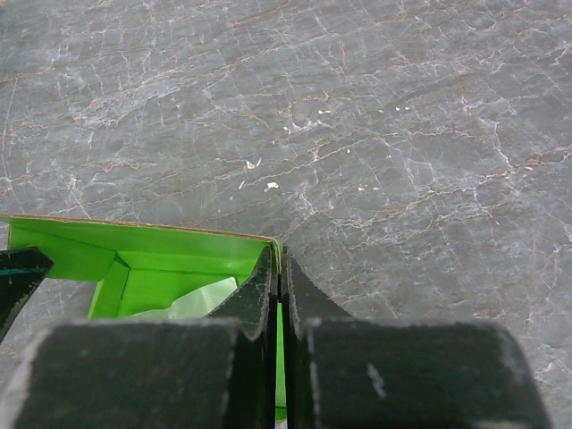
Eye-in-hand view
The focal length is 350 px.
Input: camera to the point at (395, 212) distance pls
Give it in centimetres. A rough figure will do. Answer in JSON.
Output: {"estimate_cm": 24}
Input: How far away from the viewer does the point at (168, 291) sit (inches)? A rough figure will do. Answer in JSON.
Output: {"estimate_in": 9}
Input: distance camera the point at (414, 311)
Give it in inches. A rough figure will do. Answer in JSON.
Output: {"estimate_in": 8}
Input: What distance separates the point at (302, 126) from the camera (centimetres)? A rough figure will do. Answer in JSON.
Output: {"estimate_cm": 28}
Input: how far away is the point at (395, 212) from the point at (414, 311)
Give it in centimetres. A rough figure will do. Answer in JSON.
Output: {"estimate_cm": 7}
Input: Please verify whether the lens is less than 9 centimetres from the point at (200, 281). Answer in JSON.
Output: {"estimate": false}
